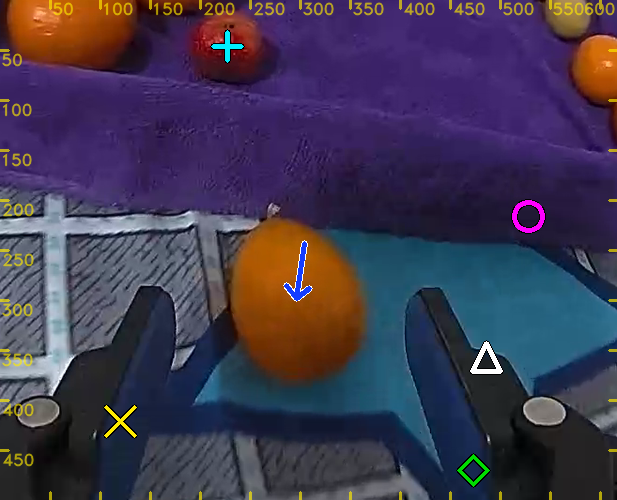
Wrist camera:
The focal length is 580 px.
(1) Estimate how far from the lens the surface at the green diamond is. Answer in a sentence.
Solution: I'd estimate 7.7 centimetres.
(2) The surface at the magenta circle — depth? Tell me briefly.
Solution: Close to 17.1 centimetres.
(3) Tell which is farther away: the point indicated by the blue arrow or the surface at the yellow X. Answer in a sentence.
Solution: The more distant is the point indicated by the blue arrow.
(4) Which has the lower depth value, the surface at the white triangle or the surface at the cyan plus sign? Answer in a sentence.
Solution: The surface at the white triangle is closest.
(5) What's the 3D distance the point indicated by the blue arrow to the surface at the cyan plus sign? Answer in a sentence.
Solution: It's about 8.6 centimetres.
